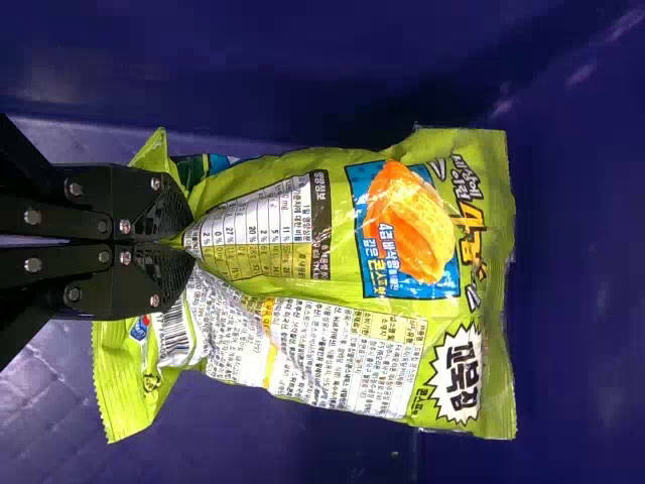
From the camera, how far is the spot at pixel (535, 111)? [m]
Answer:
0.244 meters
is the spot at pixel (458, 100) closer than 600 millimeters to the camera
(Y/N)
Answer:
Y
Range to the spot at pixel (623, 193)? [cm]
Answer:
18.8 centimeters
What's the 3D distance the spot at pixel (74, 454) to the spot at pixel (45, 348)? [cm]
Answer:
5.7 centimeters
